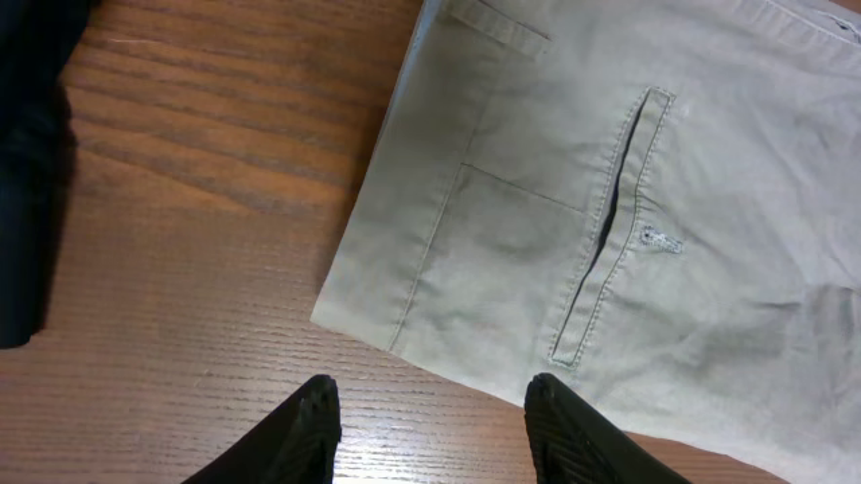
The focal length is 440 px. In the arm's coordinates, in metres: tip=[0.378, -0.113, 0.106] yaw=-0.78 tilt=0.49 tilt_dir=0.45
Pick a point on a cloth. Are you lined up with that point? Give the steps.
Cloth: pixel (602, 237)
Going straight down, the gripper lands at: (389, 315)
Error right in the picture ≈ 0.106 m
Error up in the picture ≈ 0.038 m
Picture right, in the arm's axes = (cos(yaw), sin(yaw)) = (cos(-0.78), sin(-0.78)) = (0.711, -0.703)
Picture up, in the arm's axes = (-sin(yaw), cos(yaw)) = (0.703, 0.711)
Move = error right × picture right + error up × picture up = 0.106 × (0.711, -0.703) + 0.038 × (0.703, 0.711) = (0.102, -0.047) m
New position = tip + move = (0.378, -0.113) + (0.102, -0.047) = (0.480, -0.160) m
Distance to move = √(0.102² + (-0.047)²) = 0.112 m
Lined up (within 0.02 m)? 0.112 ≥ 0.02, so no
